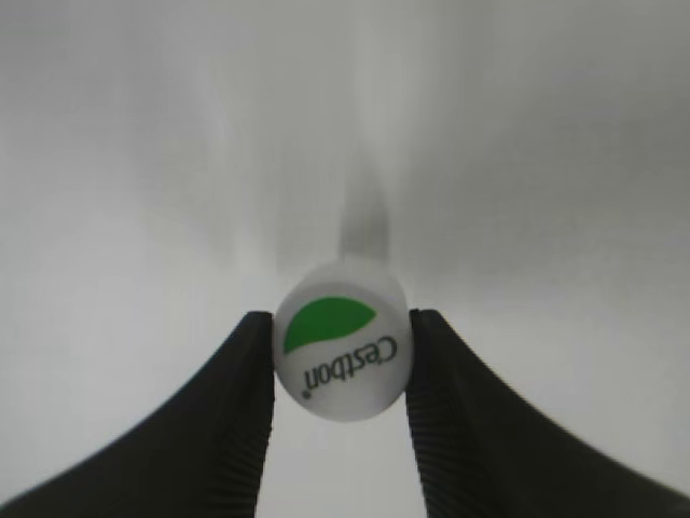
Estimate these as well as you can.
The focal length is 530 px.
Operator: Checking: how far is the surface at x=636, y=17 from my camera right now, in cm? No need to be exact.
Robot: 12 centimeters.
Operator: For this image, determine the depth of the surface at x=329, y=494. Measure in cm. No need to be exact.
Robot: 18 centimeters.
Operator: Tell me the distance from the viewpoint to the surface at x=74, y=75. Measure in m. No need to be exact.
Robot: 0.14 meters.
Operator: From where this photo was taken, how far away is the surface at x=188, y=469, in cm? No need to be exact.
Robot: 6 centimeters.
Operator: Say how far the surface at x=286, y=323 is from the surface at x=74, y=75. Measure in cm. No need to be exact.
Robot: 9 centimeters.
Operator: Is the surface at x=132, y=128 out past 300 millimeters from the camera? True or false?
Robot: False.
